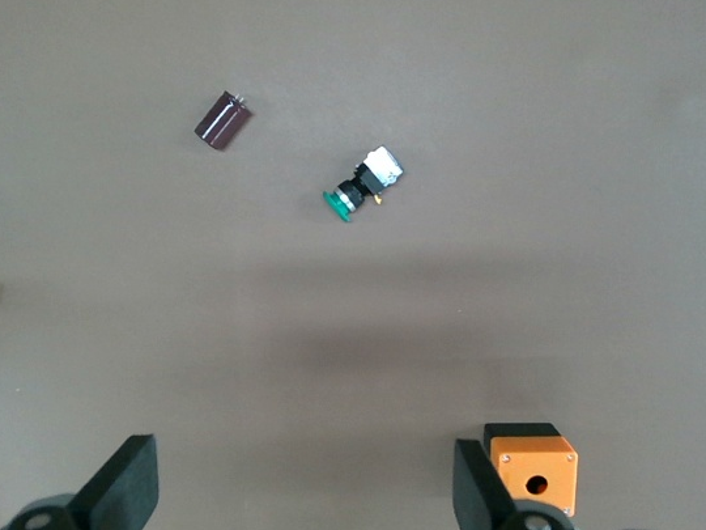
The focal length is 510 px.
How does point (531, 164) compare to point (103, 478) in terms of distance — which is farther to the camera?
point (531, 164)

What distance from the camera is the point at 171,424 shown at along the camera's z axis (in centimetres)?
56.6

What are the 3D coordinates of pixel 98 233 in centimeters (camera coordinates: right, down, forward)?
(-27.1, -3.3, 53.1)

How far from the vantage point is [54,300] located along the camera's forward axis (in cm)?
54.4

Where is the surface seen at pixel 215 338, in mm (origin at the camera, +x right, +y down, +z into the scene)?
(-151, 80, 549)

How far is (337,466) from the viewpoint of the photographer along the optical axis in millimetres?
571

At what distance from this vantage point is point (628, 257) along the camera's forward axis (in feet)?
1.73

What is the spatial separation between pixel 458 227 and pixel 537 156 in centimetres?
10.6

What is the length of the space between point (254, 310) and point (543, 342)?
312mm

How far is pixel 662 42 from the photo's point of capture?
1.621 ft

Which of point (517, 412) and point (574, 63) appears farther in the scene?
point (517, 412)

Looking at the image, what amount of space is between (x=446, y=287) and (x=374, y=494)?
0.828 feet

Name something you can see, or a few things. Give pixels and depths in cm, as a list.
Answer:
- dark cylinder [225, 122]: 49.0 cm
- green-capped button [358, 185]: 49.8 cm

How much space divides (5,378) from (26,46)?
1.182ft

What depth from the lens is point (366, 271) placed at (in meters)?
0.54

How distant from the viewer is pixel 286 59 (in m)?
0.50

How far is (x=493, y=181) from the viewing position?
1.698 ft
